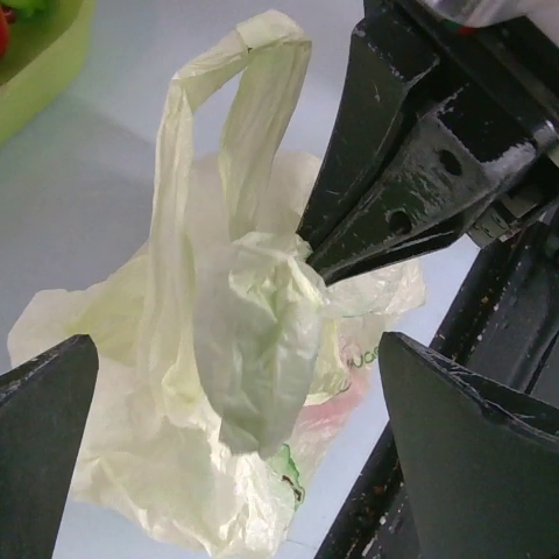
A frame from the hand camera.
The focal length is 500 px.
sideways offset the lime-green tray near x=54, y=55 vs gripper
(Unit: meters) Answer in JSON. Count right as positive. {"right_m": -0.155}
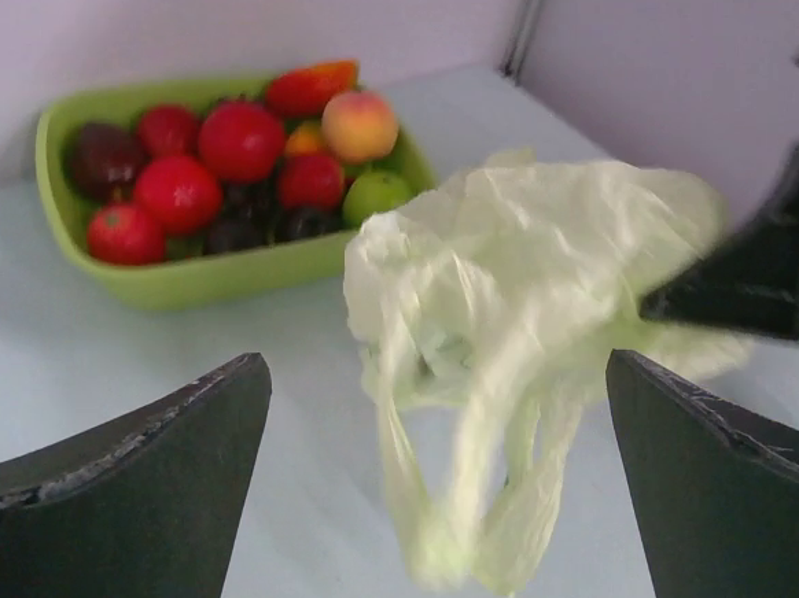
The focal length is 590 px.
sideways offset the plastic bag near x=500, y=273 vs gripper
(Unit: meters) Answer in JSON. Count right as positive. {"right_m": 0.030}
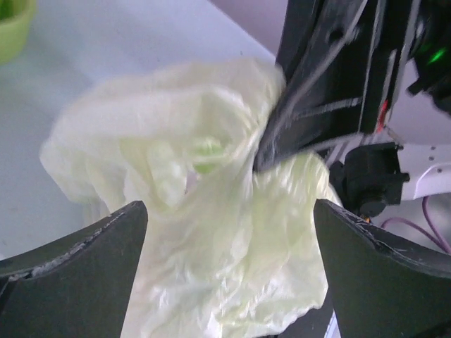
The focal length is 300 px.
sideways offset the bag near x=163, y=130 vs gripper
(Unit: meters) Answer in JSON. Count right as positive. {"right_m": -0.038}
